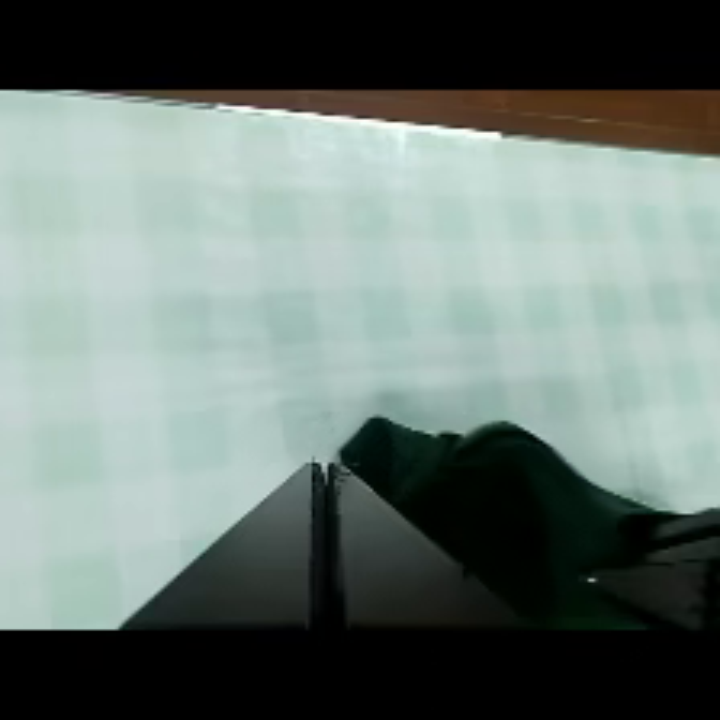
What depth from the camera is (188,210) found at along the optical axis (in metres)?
0.509

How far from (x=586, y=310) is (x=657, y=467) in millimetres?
148

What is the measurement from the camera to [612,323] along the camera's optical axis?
2.191ft

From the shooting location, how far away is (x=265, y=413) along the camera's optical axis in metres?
0.504

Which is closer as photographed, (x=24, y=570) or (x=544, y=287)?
(x=24, y=570)

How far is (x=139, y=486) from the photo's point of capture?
1.501ft

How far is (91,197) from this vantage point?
481mm

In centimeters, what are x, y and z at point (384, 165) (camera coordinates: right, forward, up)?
(3.7, 59.0, 15.8)

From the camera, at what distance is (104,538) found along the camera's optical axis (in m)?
0.442

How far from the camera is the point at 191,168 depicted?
516 mm

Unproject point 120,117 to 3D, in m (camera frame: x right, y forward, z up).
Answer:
(-0.139, 0.501, 0.166)

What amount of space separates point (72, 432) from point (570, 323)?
409 millimetres

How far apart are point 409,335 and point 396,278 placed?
0.045m

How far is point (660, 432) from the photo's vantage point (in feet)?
2.194

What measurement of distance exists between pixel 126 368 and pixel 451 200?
0.964ft

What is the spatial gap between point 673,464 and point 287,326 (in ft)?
1.220

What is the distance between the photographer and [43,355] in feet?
1.469

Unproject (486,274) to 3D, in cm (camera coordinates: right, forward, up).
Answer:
(12.1, 61.5, 7.8)

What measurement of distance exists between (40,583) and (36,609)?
0.044ft

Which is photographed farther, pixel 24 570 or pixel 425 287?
pixel 425 287
